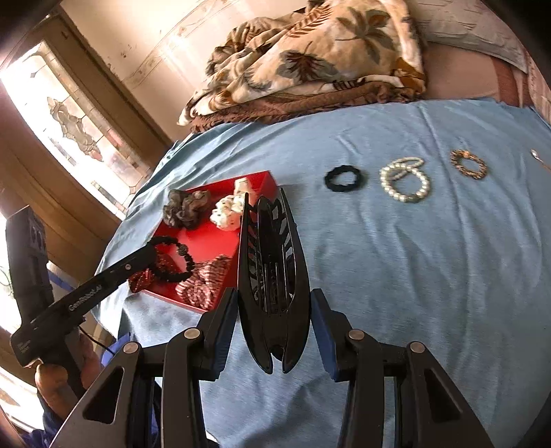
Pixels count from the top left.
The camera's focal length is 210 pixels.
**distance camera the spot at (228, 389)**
about 18.7 cm

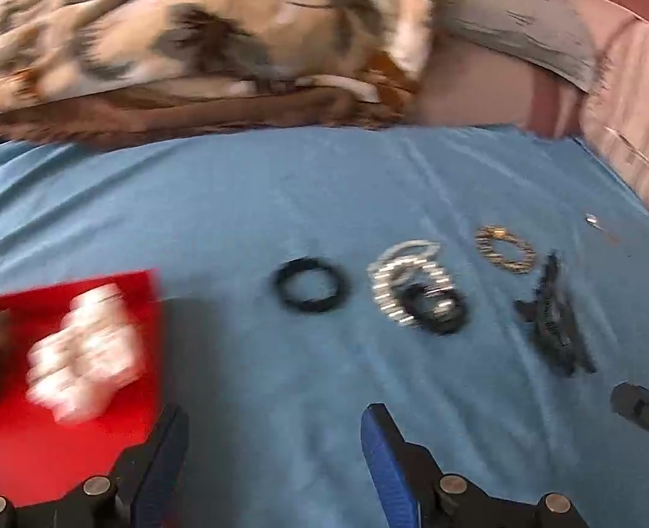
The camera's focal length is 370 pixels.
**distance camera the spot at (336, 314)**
about 27.6 cm

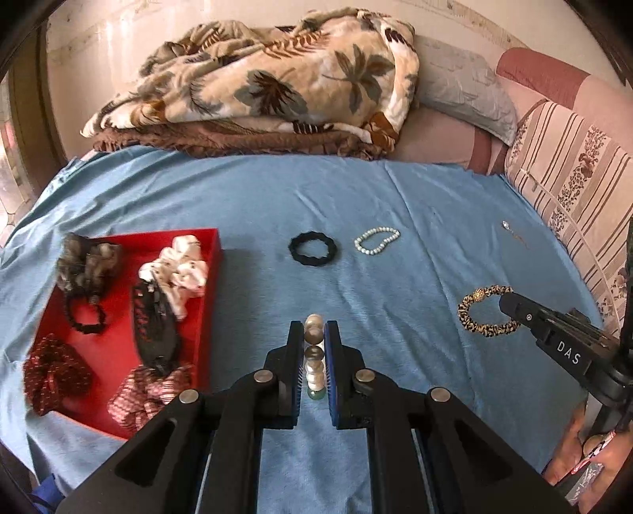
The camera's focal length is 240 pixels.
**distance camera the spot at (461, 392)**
about 19.0 cm

